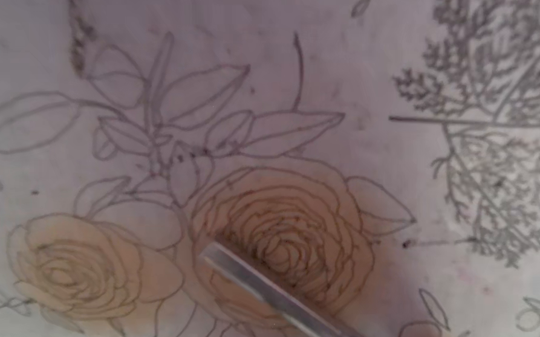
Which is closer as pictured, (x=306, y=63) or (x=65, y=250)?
(x=306, y=63)

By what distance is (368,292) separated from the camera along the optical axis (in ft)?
0.280

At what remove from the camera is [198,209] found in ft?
0.268

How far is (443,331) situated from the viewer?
8.8cm

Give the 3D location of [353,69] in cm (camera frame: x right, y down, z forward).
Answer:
(1.4, -1.5, 6.5)

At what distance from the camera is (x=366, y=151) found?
0.071 meters

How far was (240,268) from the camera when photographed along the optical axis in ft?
0.283

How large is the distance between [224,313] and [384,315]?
0.035 meters

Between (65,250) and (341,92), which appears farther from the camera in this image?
(65,250)

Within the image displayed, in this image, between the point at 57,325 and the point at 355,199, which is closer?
the point at 355,199

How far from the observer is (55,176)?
83 mm

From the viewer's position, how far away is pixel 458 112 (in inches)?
2.57

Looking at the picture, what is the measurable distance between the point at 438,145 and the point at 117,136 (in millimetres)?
57

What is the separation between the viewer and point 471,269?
0.260 ft

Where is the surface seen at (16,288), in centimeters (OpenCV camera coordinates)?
(-5.1, 2.3, 9.7)

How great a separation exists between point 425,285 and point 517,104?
0.131 feet

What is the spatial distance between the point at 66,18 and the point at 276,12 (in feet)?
0.107

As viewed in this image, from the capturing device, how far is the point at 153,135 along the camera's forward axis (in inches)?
2.99

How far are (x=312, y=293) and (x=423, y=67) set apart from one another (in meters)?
0.050

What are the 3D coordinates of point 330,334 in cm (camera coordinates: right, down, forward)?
(1.4, 3.5, 9.2)

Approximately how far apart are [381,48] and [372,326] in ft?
0.191
